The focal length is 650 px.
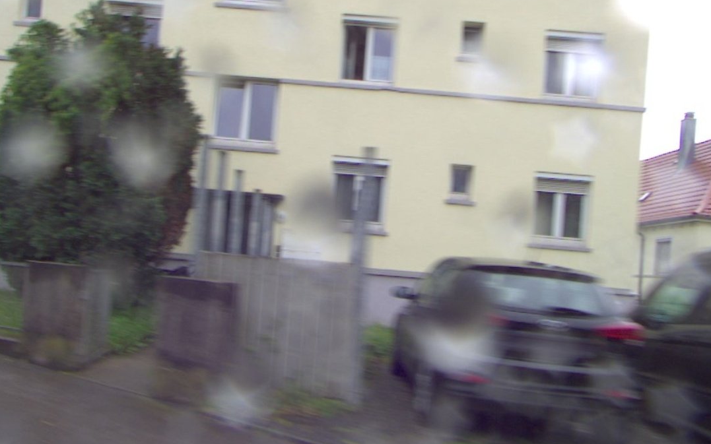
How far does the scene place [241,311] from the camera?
5766 millimetres

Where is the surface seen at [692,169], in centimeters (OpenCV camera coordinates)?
(1606, -233, 3211)

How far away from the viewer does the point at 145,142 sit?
30.1 feet

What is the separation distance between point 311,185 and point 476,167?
3.33 m

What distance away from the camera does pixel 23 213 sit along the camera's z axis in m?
9.06

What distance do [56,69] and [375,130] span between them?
6199 mm

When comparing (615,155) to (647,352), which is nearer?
(647,352)

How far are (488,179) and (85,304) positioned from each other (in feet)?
29.6

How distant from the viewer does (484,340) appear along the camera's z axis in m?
4.96

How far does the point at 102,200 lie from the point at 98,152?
2.22 ft

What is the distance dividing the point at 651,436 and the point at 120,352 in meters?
5.73

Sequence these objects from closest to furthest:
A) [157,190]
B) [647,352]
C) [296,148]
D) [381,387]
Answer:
[647,352] < [381,387] < [157,190] < [296,148]

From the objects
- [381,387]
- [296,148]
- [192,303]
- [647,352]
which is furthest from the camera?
[296,148]

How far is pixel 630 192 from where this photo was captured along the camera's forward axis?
43.8 ft

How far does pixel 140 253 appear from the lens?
361 inches

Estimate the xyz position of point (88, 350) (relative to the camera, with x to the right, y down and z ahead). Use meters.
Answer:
(-2.69, 1.25, 6.40)

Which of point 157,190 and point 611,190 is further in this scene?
point 611,190

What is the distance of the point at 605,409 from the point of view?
195 inches

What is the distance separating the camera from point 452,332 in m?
5.08

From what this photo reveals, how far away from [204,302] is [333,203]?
26.8ft

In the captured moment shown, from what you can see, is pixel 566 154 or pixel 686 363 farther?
pixel 566 154

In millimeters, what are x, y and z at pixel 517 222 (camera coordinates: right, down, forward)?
(3241, 16, 13243)

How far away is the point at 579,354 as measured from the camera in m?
4.99
